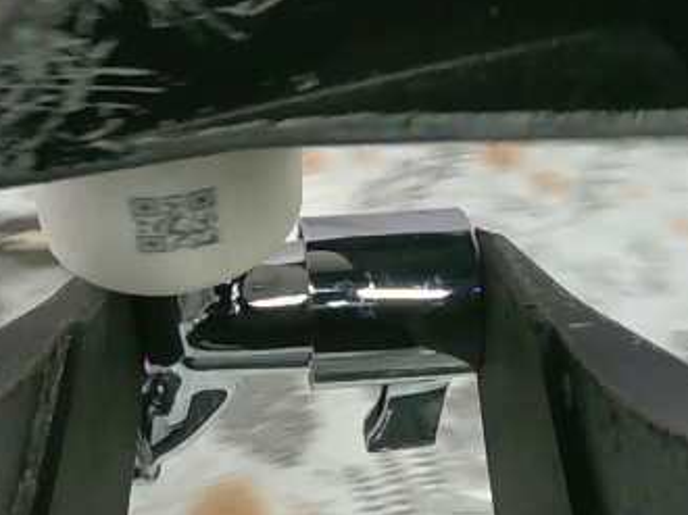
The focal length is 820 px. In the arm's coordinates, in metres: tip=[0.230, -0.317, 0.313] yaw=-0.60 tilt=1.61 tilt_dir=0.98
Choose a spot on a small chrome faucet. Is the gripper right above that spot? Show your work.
Small chrome faucet: at (372, 299)
Going straight down, the gripper lands at: (320, 262)
Offset right in the image ≈ 0.006 m
Offset up in the image ≈ -0.015 m
Image right, in the arm's axes = (cos(yaw), sin(yaw)) = (cos(-0.60), sin(-0.60)) = (0.825, -0.565)
Image up, in the arm's axes = (-sin(yaw), cos(yaw)) = (0.565, 0.825)
Move = offset right · image right + offset up · image up = 0.006 · (0.825, -0.565) + (-0.015) · (0.565, 0.825) = (-0.004, -0.016) m
New position = tip + move = (0.230, -0.317) + (-0.004, -0.016) = (0.226, -0.333) m
Distance to move = √((-0.004)² + (-0.016)²) = 0.016 m
Lined up (within 0.02 m)? 0.016 < 0.02, so yes
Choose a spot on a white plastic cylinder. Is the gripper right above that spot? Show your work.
White plastic cylinder: at (182, 226)
Going straight down, the gripper lands at: (320, 262)
Offset right in the image ≈ -0.024 m
Offset up in the image ≈ -0.024 m, ignoring height (the point only appears above the landing spot because of the viewpoint)
Image right, in the arm's axes = (cos(yaw), sin(yaw)) = (cos(-0.60), sin(-0.60)) = (0.825, -0.565)
Image up, in the arm's axes = (-sin(yaw), cos(yaw)) = (0.565, 0.825)
Move = offset right · image right + offset up · image up = -0.024 · (0.825, -0.565) + (-0.024) · (0.565, 0.825) = (-0.033, -0.006) m
New position = tip + move = (0.230, -0.317) + (-0.033, -0.006) = (0.197, -0.323) m
Distance to move = √((-0.033)² + (-0.006)²) = 0.034 m
Lined up (within 0.02 m)? 0.034 ≥ 0.02, so no
